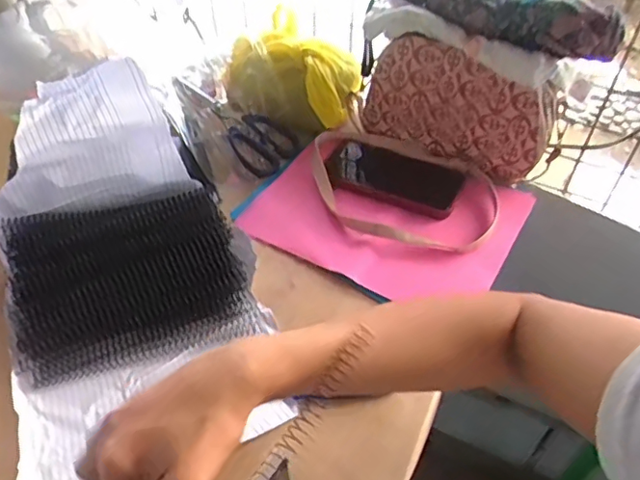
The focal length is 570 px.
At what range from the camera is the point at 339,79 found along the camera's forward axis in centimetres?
73.0

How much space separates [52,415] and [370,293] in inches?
12.41

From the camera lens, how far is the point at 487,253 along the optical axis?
2.056 feet

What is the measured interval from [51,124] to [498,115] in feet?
1.534

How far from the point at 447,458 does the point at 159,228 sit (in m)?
0.988

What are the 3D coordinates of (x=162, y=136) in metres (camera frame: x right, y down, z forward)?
(-0.161, -0.106, 0.579)

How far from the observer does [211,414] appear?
308mm

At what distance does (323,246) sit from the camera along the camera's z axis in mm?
638

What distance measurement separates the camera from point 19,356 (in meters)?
0.525

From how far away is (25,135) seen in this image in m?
0.527

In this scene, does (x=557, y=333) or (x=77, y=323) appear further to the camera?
(x=77, y=323)

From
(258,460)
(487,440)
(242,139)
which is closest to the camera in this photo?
(258,460)

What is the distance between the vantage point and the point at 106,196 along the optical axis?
0.601m

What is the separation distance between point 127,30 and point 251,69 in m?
0.305

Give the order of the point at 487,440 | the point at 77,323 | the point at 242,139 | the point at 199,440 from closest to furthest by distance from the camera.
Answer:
the point at 199,440 < the point at 77,323 < the point at 242,139 < the point at 487,440

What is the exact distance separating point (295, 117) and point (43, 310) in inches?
14.73

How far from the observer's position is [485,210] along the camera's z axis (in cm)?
66.0

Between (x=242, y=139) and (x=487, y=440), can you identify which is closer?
(x=242, y=139)

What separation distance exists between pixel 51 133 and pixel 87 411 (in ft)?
0.842

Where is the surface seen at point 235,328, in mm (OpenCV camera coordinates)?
(-80, 84, 542)

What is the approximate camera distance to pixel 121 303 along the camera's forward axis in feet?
1.867

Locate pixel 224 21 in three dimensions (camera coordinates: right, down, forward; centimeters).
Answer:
(-14.2, -32.2, 83.8)

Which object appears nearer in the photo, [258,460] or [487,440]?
[258,460]
